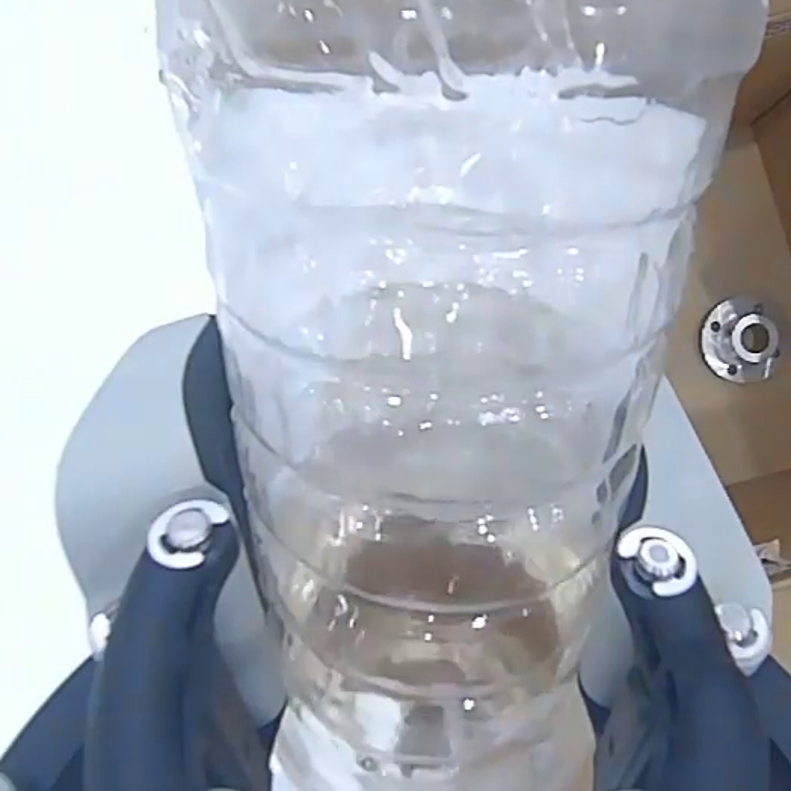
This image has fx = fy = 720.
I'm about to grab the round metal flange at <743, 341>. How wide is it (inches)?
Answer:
Around 2.3 inches, I'd say.
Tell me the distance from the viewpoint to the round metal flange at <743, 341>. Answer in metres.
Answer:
0.472 metres, roughly.
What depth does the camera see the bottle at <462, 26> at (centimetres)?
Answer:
About 6.7 centimetres.
